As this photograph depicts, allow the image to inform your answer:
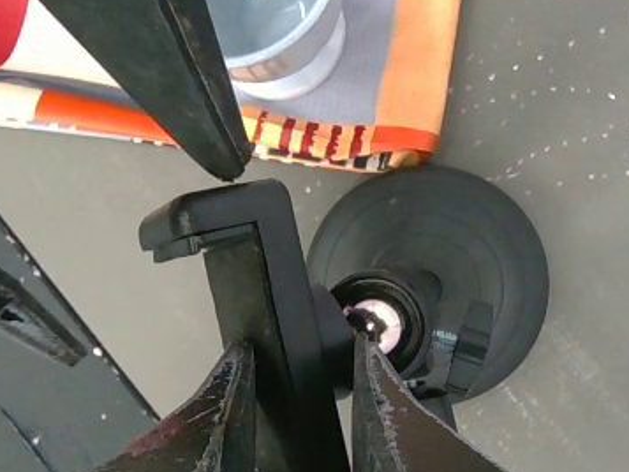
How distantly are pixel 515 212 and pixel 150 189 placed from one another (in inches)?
7.11

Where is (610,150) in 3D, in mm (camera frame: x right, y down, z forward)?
(137, -40, 318)

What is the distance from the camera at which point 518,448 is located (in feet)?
1.050

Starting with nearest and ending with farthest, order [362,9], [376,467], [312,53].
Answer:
[376,467] → [312,53] → [362,9]

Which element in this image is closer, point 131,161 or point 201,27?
point 201,27

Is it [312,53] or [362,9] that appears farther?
[362,9]

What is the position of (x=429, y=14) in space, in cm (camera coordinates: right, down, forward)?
(5.3, -10.1, 32.0)

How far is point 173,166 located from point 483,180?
0.505 ft

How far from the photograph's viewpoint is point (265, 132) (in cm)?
33.2

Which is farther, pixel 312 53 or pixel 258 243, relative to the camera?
pixel 312 53

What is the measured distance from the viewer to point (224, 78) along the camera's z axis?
12.8cm

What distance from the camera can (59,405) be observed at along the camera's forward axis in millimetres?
358

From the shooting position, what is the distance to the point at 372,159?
1.084ft

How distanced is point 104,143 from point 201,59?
25.6 centimetres

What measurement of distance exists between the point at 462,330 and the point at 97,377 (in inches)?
9.76

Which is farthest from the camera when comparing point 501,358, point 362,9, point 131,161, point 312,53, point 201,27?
point 131,161

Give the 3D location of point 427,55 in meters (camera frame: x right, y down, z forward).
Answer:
(0.052, -0.082, 0.318)

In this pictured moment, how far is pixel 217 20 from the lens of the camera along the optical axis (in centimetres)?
31.2

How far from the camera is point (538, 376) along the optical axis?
320mm

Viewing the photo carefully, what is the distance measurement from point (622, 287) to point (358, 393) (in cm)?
24.7

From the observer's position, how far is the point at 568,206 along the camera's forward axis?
1.051 ft

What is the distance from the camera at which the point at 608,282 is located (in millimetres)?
316

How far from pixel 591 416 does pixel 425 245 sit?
0.367 ft
